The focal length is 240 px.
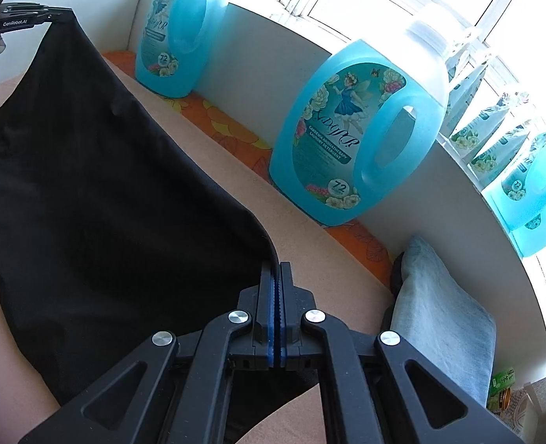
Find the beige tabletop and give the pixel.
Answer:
[310, 242]

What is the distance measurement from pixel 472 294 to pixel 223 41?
61.9cm

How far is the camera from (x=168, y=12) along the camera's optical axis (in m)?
0.244

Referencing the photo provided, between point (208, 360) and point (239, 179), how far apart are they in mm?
267

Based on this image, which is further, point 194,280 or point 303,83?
point 303,83

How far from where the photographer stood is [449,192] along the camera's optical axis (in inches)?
10.82

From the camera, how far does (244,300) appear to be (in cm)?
9.3

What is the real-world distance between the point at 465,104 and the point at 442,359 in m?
0.422

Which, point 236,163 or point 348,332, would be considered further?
point 236,163

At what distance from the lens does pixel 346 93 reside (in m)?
0.222

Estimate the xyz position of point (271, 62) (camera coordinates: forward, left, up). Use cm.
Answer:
(30.4, 0.2, 23.5)

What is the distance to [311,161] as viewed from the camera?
0.289 m

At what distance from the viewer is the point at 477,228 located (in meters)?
0.271

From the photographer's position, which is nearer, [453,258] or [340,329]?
[340,329]

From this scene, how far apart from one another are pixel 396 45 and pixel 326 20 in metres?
0.972

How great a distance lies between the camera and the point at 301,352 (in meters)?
0.067

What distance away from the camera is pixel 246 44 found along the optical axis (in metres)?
0.302

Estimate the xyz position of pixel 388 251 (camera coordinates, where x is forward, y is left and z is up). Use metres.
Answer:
(0.374, -0.193, -0.051)
